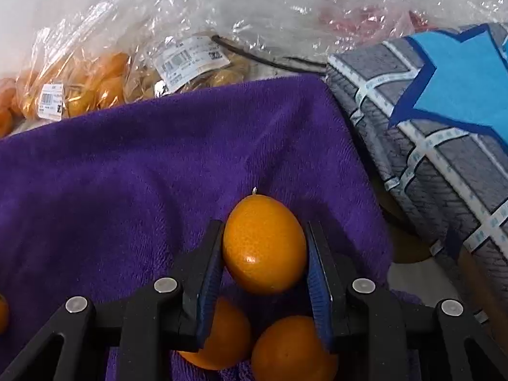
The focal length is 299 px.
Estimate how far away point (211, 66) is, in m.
0.221
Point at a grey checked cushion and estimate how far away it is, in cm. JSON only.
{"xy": [501, 212], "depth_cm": 8.7}
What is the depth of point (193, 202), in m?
0.162
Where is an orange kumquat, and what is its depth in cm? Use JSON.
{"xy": [264, 244], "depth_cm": 9.8}
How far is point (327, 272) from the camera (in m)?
0.082
